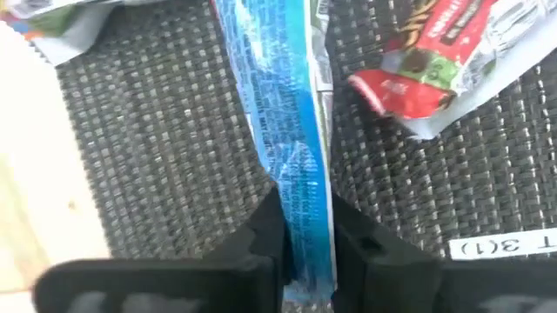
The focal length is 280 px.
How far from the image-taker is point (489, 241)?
4.49 inches

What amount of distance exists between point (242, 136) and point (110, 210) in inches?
3.44

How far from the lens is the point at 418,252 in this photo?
6.1 cm

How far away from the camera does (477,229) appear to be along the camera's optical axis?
4.51 inches

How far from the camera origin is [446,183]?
0.12 metres

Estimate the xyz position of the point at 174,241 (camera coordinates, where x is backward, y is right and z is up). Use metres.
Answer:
(-0.147, -0.053, -0.045)

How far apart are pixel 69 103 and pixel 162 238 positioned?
0.09 m

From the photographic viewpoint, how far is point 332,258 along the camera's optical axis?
0.08 m

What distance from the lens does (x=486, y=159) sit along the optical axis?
11.1 cm

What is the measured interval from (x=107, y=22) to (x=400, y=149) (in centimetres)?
15.2

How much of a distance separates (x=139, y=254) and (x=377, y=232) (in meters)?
0.14

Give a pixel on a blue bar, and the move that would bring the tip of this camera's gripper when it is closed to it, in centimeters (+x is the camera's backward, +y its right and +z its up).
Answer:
(283, 113), offset (3.3, -0.9, 3.0)

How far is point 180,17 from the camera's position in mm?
130

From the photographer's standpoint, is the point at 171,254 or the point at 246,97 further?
the point at 171,254

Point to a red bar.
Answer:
[435,61]

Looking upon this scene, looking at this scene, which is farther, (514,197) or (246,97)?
(514,197)

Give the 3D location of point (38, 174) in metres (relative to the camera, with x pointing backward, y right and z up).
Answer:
(-0.163, -0.139, -0.011)

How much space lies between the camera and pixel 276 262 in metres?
0.06

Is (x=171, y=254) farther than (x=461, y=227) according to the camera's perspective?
Yes
